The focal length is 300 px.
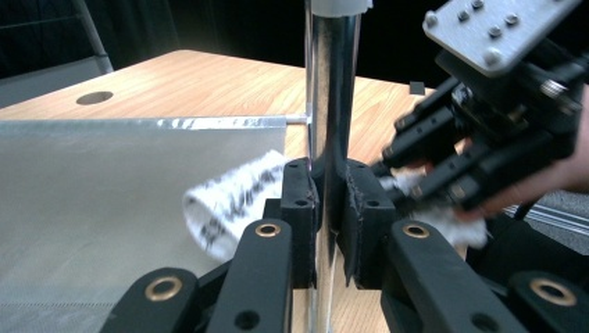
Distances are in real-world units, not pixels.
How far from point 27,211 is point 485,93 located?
34.7 centimetres

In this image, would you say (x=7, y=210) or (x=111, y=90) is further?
(x=111, y=90)

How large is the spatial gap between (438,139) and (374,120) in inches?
7.31

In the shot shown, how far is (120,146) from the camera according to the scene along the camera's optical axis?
33.8 centimetres

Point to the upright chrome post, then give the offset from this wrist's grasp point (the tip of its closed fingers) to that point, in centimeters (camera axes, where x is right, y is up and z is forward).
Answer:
(334, 83), offset (0.0, 2.9, -3.6)

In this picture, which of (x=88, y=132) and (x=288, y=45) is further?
(x=288, y=45)

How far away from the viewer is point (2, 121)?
1.287 ft

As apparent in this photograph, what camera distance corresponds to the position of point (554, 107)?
13.7 cm

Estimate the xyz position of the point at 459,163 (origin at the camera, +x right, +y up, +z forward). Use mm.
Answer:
(91, 2, 166)

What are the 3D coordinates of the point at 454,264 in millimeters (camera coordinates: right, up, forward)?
(32, -20, 60)

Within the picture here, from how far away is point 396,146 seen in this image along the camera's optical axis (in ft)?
0.651

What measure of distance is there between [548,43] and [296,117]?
274 mm

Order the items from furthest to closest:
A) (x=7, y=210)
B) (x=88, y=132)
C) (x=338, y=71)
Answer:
(x=88, y=132) → (x=7, y=210) → (x=338, y=71)

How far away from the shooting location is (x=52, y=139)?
35.6 centimetres

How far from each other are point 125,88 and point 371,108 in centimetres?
38.7

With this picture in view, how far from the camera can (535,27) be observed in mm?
114

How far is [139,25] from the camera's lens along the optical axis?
6.278 feet

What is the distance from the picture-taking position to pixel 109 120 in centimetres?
38.9
